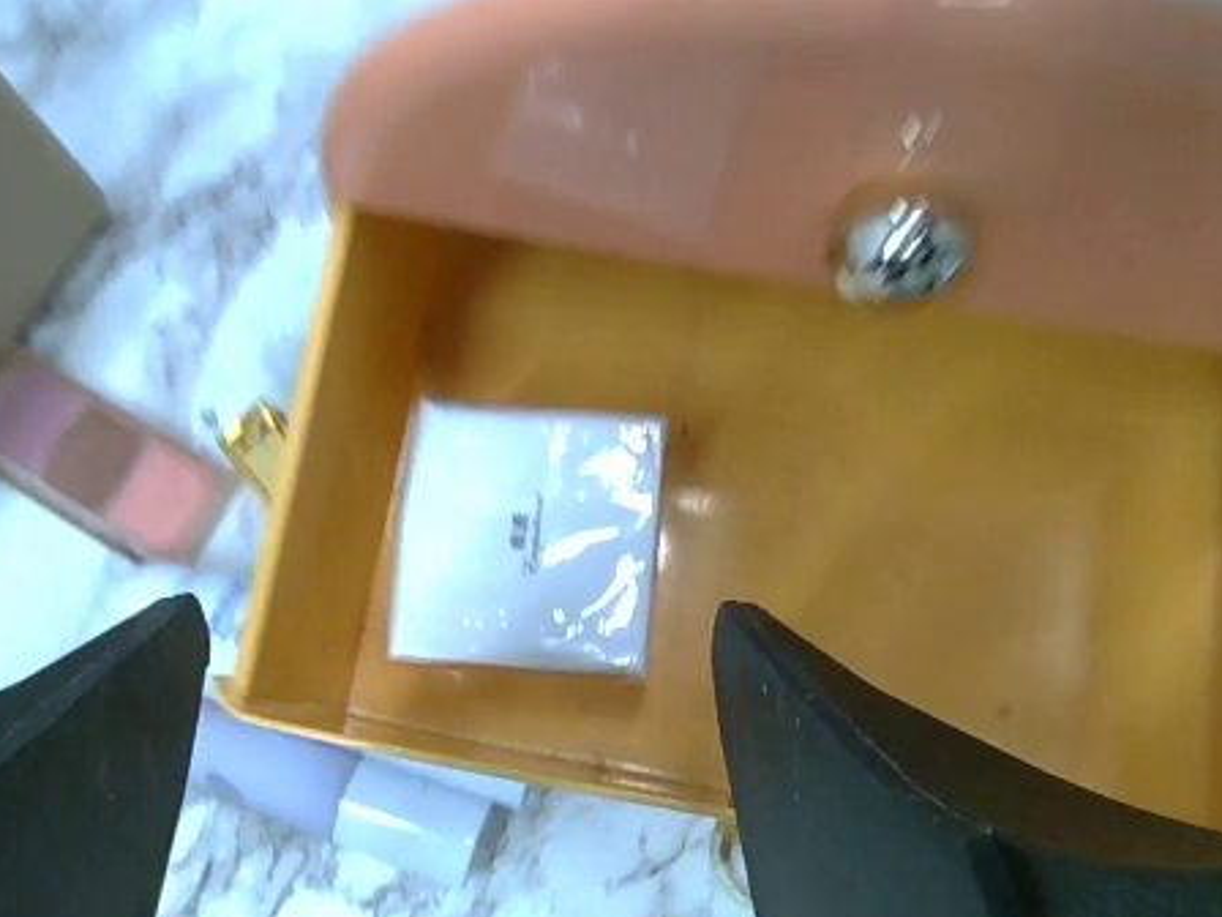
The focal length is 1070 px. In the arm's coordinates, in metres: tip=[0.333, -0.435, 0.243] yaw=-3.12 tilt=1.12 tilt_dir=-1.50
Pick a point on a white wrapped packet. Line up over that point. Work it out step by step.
White wrapped packet: pixel (530, 539)
Going straight down, the gripper lands at: (512, 669)
Offset right in the picture ~ 0.005 m
Offset up in the picture ~ 0.028 m
Picture right, in the arm's axes = (cos(yaw), sin(yaw)) = (cos(-3.12), sin(-3.12)) = (-1.000, -0.022)
Picture up, in the arm's axes = (-sin(yaw), cos(yaw)) = (0.022, -1.000)
Move = offset right * picture right + offset up * picture up = 0.005 * (-1.000, -0.022) + 0.028 * (0.022, -1.000) = (-0.004, -0.028) m
New position = tip + move = (0.333, -0.435) + (-0.004, -0.028) = (0.329, -0.463) m
Length of the move = sqrt((-0.004)**2 + (-0.028)**2) = 0.028 m
Lined up already (within 0.02 m)? 0.028 >= 0.02, so no
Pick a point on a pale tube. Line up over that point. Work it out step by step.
Pale tube: pixel (418, 801)
Going straight down, the gripper lands at: (512, 669)
Offset right in the picture ~ -0.042 m
Offset up in the picture ~ -0.031 m
Picture right, in the arm's axes = (cos(yaw), sin(yaw)) = (cos(-3.12), sin(-3.12)) = (-1.000, -0.022)
Picture up, in the arm's axes = (-sin(yaw), cos(yaw)) = (0.022, -1.000)
Move = offset right * picture right + offset up * picture up = -0.042 * (-1.000, -0.022) + (-0.031) * (0.022, -1.000) = (0.041, 0.032) m
New position = tip + move = (0.333, -0.435) + (0.041, 0.032) = (0.374, -0.403) m
Length of the move = sqrt(0.041**2 + 0.032**2) = 0.052 m
Lined up already (within 0.02 m)? 0.052 >= 0.02, so no
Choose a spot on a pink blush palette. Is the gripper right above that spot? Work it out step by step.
Pink blush palette: pixel (102, 459)
Going straight down, the gripper lands at: (512, 669)
Offset right in the picture ~ -0.166 m
Offset up in the picture ~ 0.090 m
Picture right, in the arm's axes = (cos(yaw), sin(yaw)) = (cos(-3.12), sin(-3.12)) = (-1.000, -0.022)
Picture up, in the arm's axes = (-sin(yaw), cos(yaw)) = (0.022, -1.000)
Move = offset right * picture right + offset up * picture up = -0.166 * (-1.000, -0.022) + 0.090 * (0.022, -1.000) = (0.168, -0.086) m
New position = tip + move = (0.333, -0.435) + (0.168, -0.086) = (0.501, -0.521) m
Length of the move = sqrt(0.168**2 + (-0.086)**2) = 0.189 m
Lined up (within 0.02 m)? 0.189 >= 0.02, so no
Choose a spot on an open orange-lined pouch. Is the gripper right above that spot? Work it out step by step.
Open orange-lined pouch: pixel (1043, 508)
Going straight down, the gripper lands at: (512, 669)
Offset right in the picture ~ 0.130 m
Offset up in the picture ~ 0.041 m
Picture right, in the arm's axes = (cos(yaw), sin(yaw)) = (cos(-3.12), sin(-3.12)) = (-1.000, -0.022)
Picture up, in the arm's axes = (-sin(yaw), cos(yaw)) = (0.022, -1.000)
Move = offset right * picture right + offset up * picture up = 0.130 * (-1.000, -0.022) + 0.041 * (0.022, -1.000) = (-0.129, -0.044) m
New position = tip + move = (0.333, -0.435) + (-0.129, -0.044) = (0.204, -0.479) m
Length of the move = sqrt((-0.129)**2 + (-0.044)**2) = 0.136 m
Lined up (within 0.02 m)? 0.136 >= 0.02, so no
